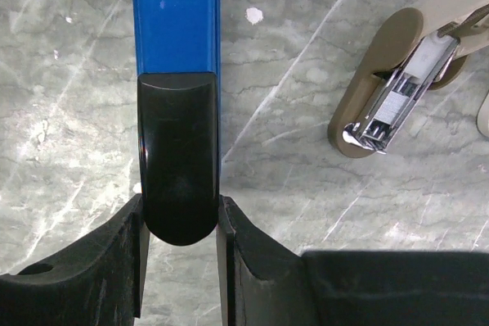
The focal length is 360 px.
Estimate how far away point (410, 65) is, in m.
0.141
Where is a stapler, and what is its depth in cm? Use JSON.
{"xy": [484, 8], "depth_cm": 11.8}
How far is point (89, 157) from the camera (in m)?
0.167
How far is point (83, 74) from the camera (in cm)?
15.2
